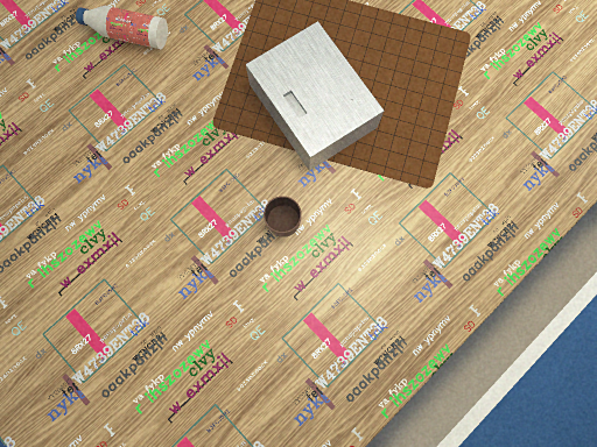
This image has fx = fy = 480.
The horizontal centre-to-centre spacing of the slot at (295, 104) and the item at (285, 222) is 0.19 m.
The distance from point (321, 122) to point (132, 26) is 0.40 m.
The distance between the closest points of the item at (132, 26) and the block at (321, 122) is 0.18 m.
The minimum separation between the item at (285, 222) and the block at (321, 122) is 0.07 m.
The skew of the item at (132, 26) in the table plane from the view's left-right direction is 13°.
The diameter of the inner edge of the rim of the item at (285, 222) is 0.06 m.
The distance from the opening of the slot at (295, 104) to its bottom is 0.01 m.
